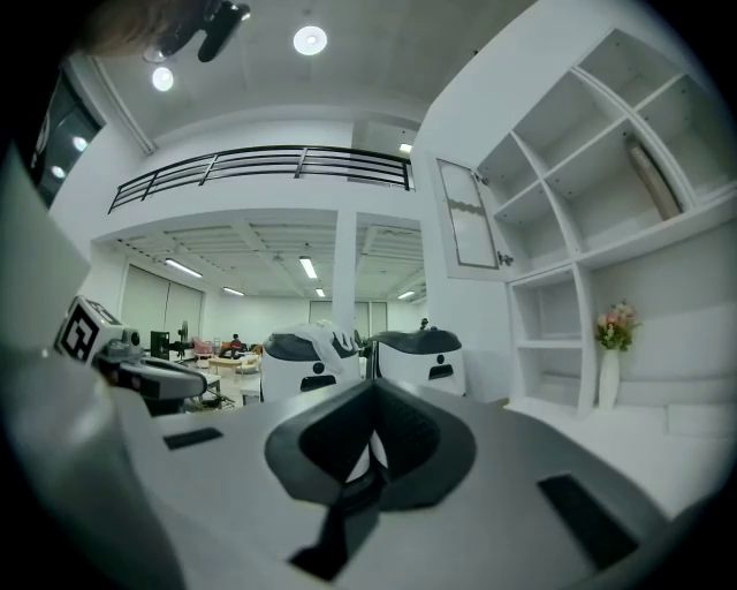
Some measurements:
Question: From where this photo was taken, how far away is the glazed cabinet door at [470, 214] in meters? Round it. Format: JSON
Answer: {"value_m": 0.6}

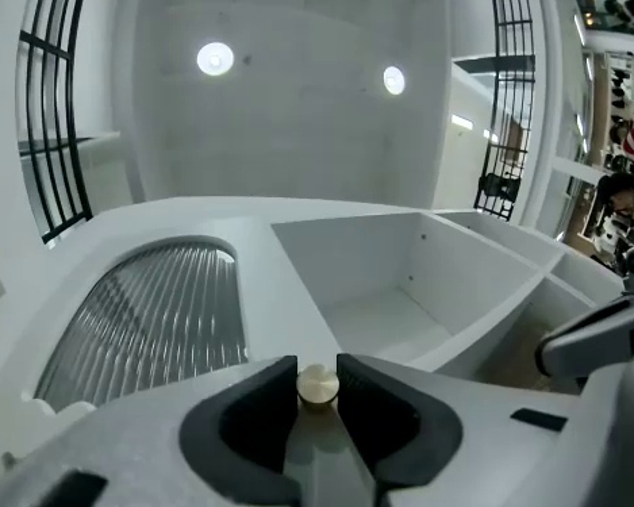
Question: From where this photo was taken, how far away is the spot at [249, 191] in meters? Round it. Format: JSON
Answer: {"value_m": 4.4}

